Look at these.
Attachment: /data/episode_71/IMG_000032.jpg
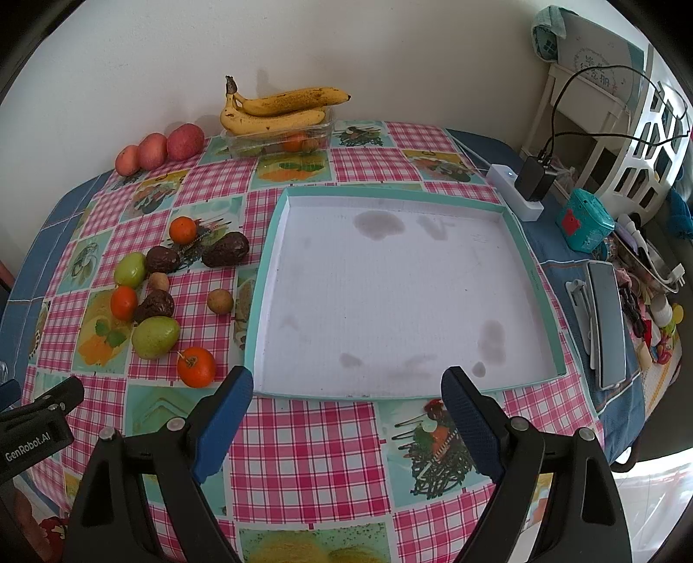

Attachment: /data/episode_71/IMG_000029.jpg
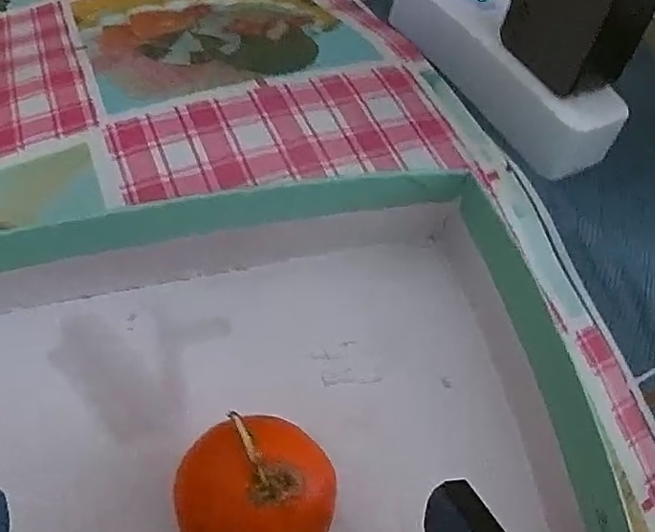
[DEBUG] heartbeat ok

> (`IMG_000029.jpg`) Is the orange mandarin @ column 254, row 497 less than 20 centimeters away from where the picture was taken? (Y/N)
Y
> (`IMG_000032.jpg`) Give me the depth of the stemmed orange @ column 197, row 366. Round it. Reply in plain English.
The depth of the stemmed orange @ column 197, row 366 is 18 centimeters.
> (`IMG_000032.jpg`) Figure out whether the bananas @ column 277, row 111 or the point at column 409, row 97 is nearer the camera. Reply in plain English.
Between the point at column 409, row 97 and the bananas @ column 277, row 111, the lens is nearest to the bananas @ column 277, row 111.
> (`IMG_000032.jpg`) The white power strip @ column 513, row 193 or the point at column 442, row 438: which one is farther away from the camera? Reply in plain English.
Of the white power strip @ column 513, row 193 and the point at column 442, row 438, the more remote from the camera is the white power strip @ column 513, row 193.
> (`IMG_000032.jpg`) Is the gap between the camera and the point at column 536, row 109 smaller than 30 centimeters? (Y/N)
N
